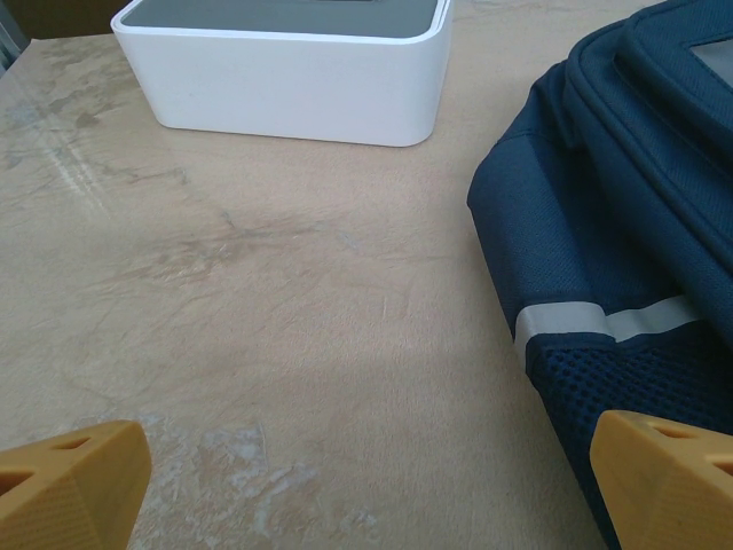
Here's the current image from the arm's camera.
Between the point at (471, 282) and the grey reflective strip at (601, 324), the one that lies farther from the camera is the point at (471, 282).
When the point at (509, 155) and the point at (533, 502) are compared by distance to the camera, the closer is the point at (533, 502).
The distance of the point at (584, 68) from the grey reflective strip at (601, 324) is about 4 inches.
